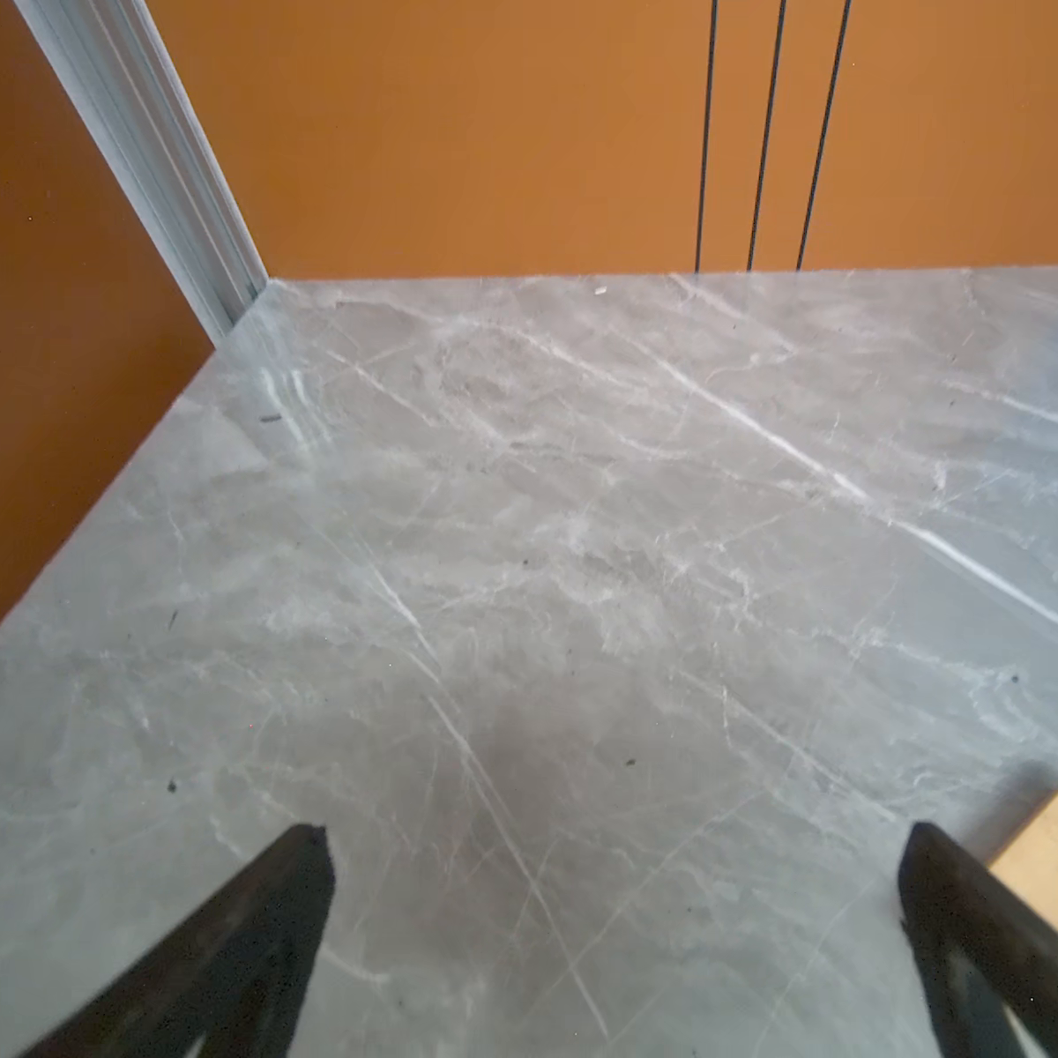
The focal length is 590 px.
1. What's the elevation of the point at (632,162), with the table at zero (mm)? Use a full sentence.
Measured up from the table, the point at (632,162) is at 71 mm.
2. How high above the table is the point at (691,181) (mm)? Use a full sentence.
Relative to the table, the height of the point at (691,181) is 58 mm.
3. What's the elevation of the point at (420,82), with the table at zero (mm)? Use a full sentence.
The point at (420,82) is 116 mm above the table.
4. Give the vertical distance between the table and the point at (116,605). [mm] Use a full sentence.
The point at (116,605) is 0 mm above the table.
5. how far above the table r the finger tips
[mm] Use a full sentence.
The tool tip's height over the table is 110 mm.
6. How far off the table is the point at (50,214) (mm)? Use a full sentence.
The point at (50,214) is 89 mm above the table.
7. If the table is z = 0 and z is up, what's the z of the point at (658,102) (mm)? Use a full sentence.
Measured up from the table, the point at (658,102) is at 102 mm.
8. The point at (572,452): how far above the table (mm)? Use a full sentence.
The point at (572,452) is 0 mm above the table.
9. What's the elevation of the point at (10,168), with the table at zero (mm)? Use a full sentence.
Relative to the table, the height of the point at (10,168) is 113 mm.
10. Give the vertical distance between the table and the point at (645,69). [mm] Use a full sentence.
The point at (645,69) is 118 mm above the table.
